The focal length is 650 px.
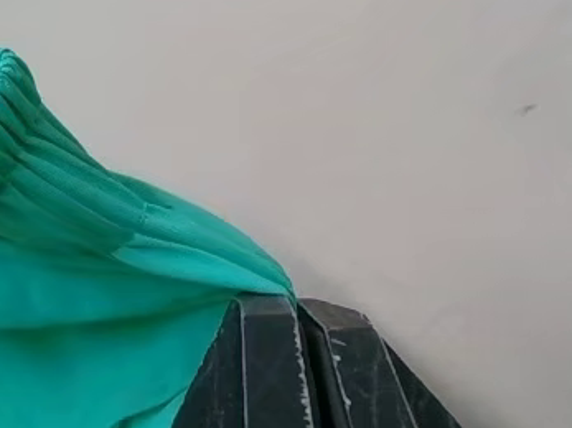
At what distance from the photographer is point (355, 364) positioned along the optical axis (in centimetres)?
6.9

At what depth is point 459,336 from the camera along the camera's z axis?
15.3 centimetres

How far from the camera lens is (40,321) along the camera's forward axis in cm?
12.4

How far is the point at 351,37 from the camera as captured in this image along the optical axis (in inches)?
8.68

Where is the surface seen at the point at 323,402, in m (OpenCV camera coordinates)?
(0.004, 0.020, 0.067)

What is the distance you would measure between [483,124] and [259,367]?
14.0cm

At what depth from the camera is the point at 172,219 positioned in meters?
0.104

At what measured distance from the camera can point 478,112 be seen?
0.191 meters

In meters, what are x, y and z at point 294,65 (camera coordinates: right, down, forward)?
(0.003, -0.048, 0.219)

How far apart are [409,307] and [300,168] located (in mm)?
56

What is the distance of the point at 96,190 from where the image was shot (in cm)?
9.6

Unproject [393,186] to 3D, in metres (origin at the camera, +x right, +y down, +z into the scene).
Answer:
(0.029, -0.007, 0.183)

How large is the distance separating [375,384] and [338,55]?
6.50 inches

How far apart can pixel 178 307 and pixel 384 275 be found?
6.9 cm

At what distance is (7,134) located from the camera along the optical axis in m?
0.084

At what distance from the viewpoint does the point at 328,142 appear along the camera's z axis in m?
0.197
